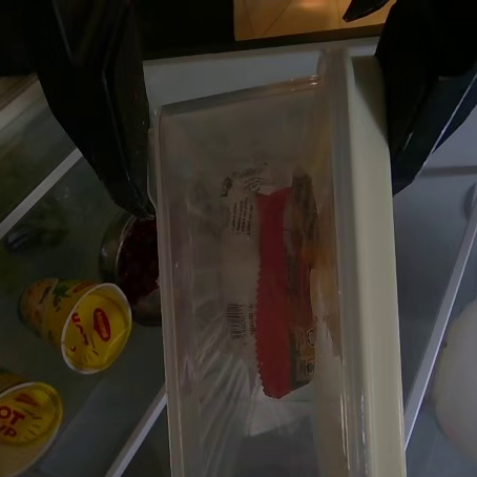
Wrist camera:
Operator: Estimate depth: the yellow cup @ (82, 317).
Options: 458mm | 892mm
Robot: 458mm
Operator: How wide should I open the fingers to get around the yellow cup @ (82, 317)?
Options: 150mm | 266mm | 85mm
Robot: 85mm
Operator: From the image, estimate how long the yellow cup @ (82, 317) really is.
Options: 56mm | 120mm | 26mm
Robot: 120mm
